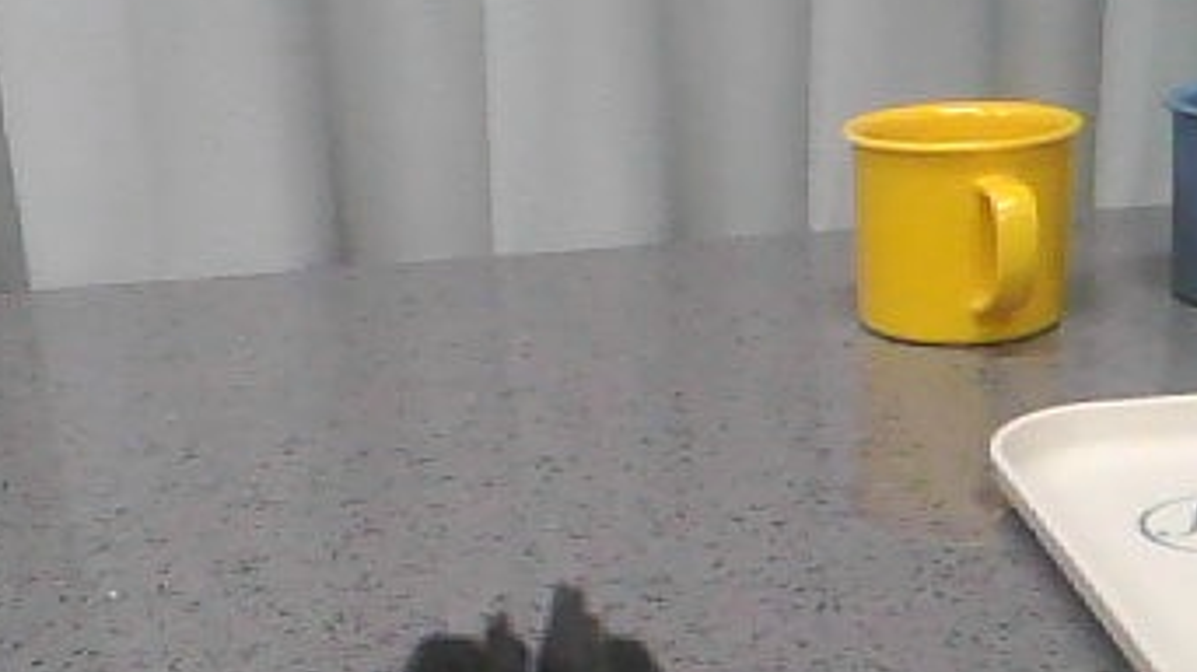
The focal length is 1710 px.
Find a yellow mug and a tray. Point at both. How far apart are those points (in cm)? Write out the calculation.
Yellow mug: pixel (967, 176), depth: about 53.2 cm
Tray: pixel (1184, 509), depth: about 41.3 cm
Offset across the image: about 9.6 cm
Depth offset = 53.2 - 41.3 = 11.9 cm
Straight-line distance = sqrt(offset across the image^2 + depth offset^2) = sqrt(9.6^2 + 11.9^2) = 15.3 cm
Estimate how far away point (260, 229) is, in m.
0.719
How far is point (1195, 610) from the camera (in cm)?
36.1
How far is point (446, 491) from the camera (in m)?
0.469
